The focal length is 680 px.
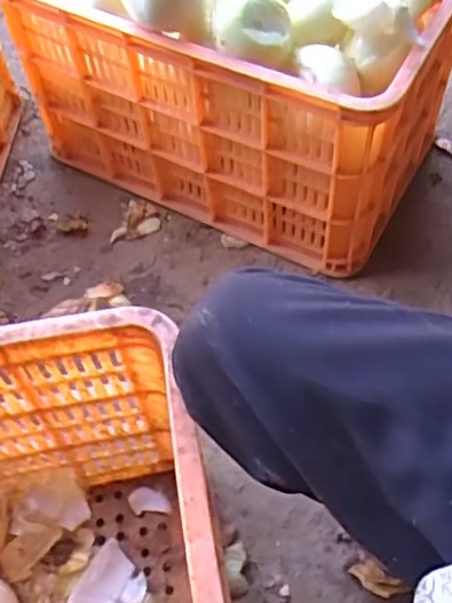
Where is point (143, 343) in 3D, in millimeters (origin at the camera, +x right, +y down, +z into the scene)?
(-63, 32, 532)

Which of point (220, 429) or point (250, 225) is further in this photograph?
point (250, 225)

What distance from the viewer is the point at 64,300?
0.889 meters

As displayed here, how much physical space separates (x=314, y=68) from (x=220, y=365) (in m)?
0.400

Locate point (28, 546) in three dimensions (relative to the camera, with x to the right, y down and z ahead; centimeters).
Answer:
(-18.9, 23.4, 68.0)

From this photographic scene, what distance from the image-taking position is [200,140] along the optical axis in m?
0.805

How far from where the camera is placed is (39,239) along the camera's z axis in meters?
0.952

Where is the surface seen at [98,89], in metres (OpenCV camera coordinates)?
(-0.156, -0.261, 0.833)

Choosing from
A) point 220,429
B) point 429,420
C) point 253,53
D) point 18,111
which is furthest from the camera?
point 18,111

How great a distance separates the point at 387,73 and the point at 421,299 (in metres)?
0.299

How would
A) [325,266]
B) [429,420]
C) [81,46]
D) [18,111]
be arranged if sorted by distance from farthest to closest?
[18,111], [325,266], [81,46], [429,420]

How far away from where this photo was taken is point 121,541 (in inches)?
28.10

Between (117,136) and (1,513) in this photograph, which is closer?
(1,513)

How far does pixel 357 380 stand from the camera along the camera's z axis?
0.396 metres

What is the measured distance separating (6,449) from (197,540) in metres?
0.290

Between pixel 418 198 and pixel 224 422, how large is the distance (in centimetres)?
64.8

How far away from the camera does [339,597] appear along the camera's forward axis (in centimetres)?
69.0

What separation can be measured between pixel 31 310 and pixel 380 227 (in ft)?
1.542

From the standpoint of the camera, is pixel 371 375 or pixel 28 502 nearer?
pixel 371 375

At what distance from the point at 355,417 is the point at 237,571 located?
37.4cm

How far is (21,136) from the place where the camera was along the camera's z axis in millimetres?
1085

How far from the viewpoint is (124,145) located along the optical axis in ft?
2.966

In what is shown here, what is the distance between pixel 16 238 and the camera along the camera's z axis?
3.120 feet
